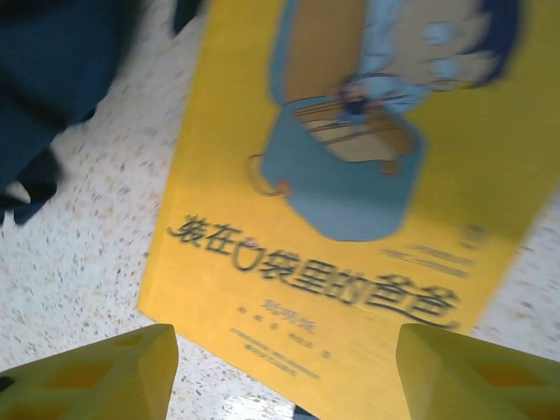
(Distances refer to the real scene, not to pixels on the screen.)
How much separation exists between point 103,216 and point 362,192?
0.141 metres

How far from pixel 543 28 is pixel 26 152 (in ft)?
0.666

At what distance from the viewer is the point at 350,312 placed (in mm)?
146

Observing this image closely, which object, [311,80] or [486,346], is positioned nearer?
[486,346]

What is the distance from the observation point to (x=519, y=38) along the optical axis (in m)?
0.111

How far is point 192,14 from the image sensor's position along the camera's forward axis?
0.148 m

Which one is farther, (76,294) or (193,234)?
(76,294)

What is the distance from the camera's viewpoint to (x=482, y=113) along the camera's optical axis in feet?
0.388

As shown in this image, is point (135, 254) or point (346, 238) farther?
point (135, 254)

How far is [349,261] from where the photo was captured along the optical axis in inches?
5.61

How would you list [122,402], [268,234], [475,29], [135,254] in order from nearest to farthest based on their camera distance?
[122,402] < [475,29] < [268,234] < [135,254]

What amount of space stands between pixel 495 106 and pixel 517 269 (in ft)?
0.224

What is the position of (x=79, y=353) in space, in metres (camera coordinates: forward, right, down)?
(0.073, -0.043, 0.030)

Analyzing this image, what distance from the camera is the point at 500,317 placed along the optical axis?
14.6 cm

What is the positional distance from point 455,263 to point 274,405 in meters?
0.125

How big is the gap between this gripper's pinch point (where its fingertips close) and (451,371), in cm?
4.2

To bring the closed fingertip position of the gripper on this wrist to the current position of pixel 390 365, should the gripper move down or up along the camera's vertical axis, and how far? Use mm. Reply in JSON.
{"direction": "down", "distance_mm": 30}

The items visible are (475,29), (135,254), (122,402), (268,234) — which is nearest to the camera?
(122,402)

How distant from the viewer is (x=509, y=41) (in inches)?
4.39

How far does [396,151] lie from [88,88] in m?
0.132

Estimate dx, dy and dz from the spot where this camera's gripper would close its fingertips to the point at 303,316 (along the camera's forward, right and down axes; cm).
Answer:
(6.0, 0.8, 1.1)

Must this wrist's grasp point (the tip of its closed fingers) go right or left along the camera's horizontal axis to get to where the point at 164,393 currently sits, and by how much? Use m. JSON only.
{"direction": "left", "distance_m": 0.031}

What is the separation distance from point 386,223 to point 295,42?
7.8 cm

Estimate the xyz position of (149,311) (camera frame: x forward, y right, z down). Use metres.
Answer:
(0.177, -0.069, 0.051)

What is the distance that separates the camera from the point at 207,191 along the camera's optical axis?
15.4 cm

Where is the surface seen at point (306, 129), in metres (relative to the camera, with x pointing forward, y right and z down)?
(0.136, 0.010, -0.033)

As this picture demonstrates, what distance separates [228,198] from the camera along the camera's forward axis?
0.152m
